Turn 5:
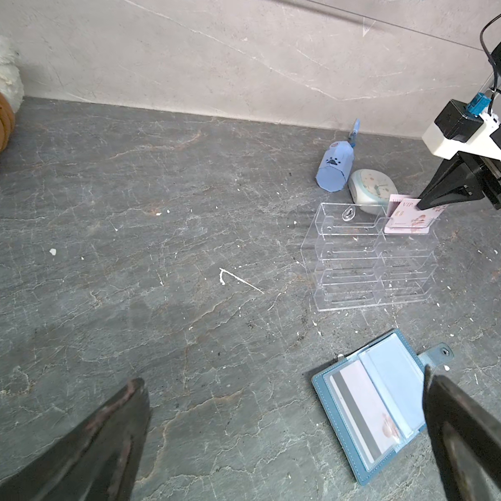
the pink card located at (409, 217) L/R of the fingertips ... right
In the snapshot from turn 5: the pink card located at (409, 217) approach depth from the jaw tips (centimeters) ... 33.4
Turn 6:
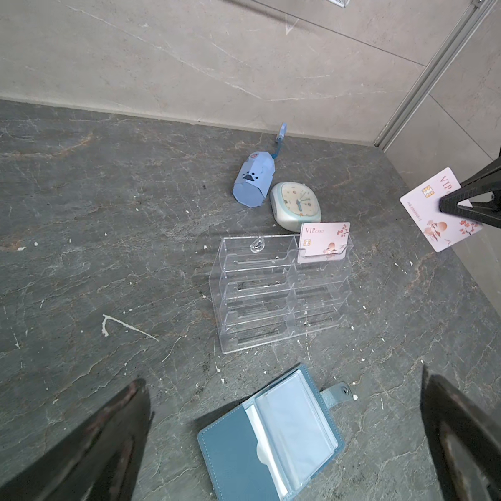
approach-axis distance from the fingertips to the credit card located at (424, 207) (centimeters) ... 22.1
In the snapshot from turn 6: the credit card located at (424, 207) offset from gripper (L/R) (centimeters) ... right by 14.8
